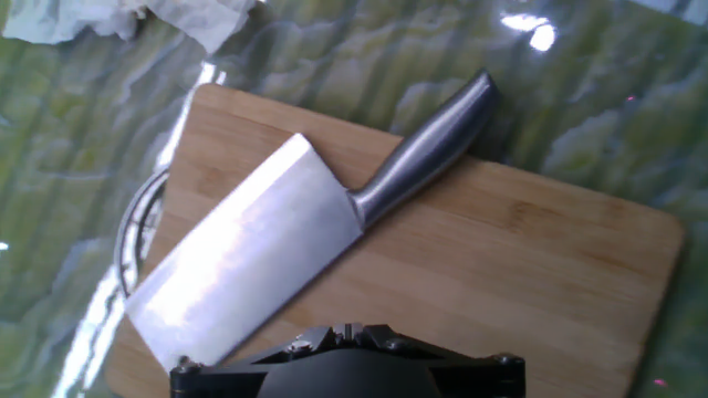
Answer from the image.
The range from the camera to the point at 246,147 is 0.352 m.
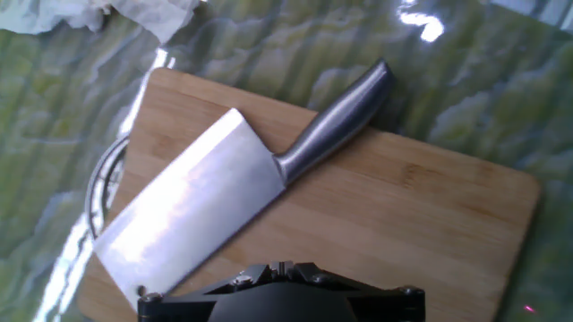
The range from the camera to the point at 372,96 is 0.300 m.
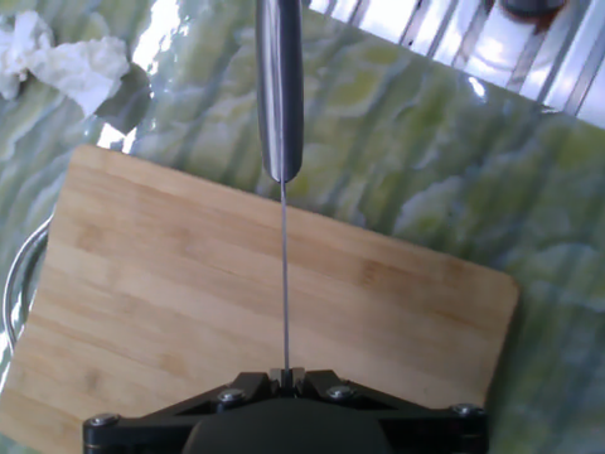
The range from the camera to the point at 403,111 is 0.403 m.
